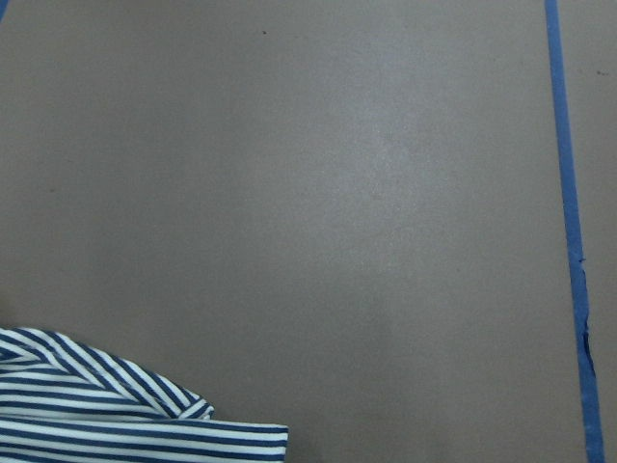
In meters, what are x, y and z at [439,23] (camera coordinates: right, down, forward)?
(0.098, -0.156, 0.336)

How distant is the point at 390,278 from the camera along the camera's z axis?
27.0 cm

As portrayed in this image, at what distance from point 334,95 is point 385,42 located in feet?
0.20

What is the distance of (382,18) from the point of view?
33.4 centimetres

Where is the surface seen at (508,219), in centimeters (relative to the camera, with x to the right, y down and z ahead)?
(12.8, -0.7, 28.8)

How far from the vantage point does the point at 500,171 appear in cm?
29.9

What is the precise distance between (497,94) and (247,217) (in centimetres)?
20.0

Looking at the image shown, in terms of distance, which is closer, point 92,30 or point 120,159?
point 120,159

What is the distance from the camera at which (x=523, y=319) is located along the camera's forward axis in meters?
0.27

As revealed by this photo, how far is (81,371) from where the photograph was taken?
0.770 ft

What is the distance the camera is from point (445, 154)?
300 mm

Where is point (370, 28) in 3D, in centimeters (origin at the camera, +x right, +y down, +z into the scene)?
(4.5, -14.9, 33.0)

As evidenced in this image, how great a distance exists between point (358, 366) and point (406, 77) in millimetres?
201

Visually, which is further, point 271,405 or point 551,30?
point 551,30

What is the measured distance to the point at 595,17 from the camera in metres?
0.35

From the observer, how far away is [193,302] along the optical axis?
257 mm

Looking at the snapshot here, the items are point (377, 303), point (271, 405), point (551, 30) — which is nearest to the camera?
point (271, 405)

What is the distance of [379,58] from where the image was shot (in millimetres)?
322

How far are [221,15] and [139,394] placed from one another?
0.851ft

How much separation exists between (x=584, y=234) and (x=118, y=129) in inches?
12.19

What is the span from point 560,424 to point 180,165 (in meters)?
0.27

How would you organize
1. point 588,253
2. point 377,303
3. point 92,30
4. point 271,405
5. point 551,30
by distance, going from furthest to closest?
1. point 551,30
2. point 92,30
3. point 588,253
4. point 377,303
5. point 271,405

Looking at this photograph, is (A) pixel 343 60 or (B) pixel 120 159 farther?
(A) pixel 343 60
